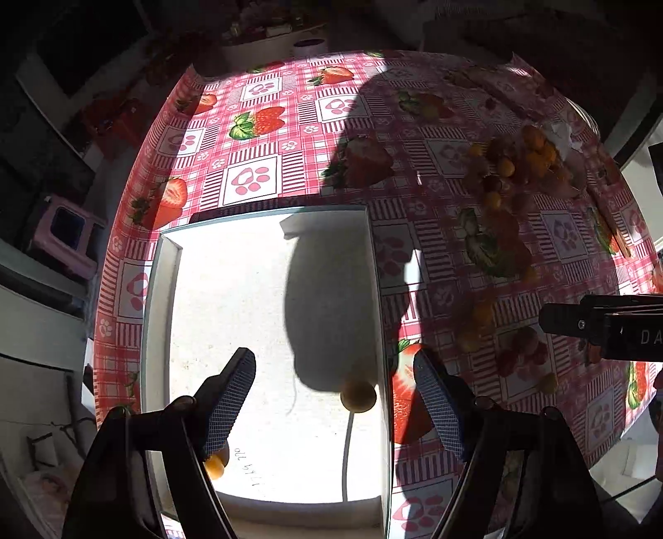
1. Let me check the distance from the surface at [329, 390] to the surface at [356, 303]. Reply in plain English.
About 0.073 m, straight-line.
2. Please report the distance between the lens and the surface at [329, 390]. Reply in plain English.
0.186 m from the camera.
3. How far is the surface at [383, 222] located from the surface at [433, 107]? Reply in plain English.
It's about 0.236 m.
4. Depth of the surface at [433, 107] from the viewer? Reply in plain English.
0.294 m or so.
5. How far does the camera sit from the surface at [383, 222]? Reply in plain English.
Looks like 0.233 m.
6. Let me know the depth of the surface at [515, 303]. Reply in plain English.
Approximately 0.199 m.
7. depth from camera for the surface at [356, 303]
Reply in plain English.
I'd say 0.208 m.
